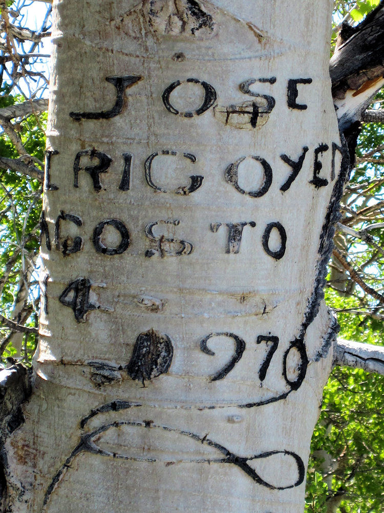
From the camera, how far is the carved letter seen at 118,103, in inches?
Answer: 34.7 inches
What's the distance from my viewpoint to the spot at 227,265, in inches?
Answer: 35.2 inches
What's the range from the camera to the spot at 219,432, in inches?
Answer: 35.4 inches
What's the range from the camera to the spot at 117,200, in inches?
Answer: 35.0 inches
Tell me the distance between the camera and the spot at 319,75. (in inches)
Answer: 37.5 inches
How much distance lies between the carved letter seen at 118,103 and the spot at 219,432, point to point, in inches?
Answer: 14.5 inches
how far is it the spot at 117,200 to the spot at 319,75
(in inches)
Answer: 10.9 inches
